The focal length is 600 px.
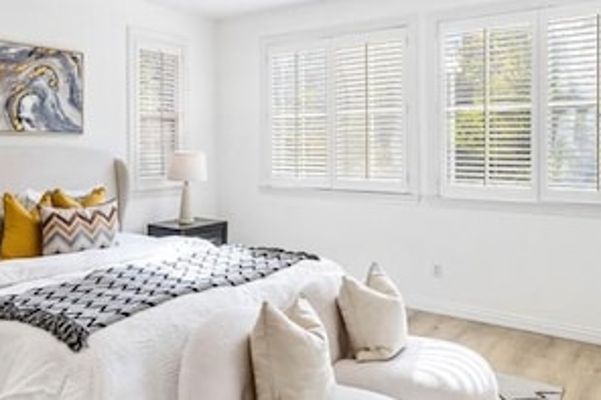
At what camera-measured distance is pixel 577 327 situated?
4.50 m

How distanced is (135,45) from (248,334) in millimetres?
3451

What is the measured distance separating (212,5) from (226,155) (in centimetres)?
148

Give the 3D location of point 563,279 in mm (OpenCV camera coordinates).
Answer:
(1715, 514, 4521)

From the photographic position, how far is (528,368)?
12.8 feet

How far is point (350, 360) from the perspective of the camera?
9.18 ft

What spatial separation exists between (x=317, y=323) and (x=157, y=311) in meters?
0.60

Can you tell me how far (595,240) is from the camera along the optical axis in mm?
4384

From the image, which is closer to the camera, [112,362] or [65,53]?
[112,362]

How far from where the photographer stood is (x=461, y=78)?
4759mm

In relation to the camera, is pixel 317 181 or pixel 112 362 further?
pixel 317 181

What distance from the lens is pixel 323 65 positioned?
5326 millimetres

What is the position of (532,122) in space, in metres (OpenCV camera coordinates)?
(1.56, -0.55, 4.51)

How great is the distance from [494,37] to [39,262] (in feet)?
11.5

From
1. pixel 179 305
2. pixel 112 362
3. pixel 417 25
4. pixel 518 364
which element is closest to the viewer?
pixel 112 362

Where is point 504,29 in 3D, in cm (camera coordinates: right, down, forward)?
(141, -124, 457)

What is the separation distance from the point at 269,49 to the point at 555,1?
233 centimetres

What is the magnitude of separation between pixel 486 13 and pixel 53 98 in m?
3.22

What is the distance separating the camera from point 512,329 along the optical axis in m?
4.66

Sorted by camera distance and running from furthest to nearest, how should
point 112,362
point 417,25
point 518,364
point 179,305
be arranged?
point 417,25 > point 518,364 > point 179,305 > point 112,362

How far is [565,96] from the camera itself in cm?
439

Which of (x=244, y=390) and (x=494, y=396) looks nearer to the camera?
(x=244, y=390)

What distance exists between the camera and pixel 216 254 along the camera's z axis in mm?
3391
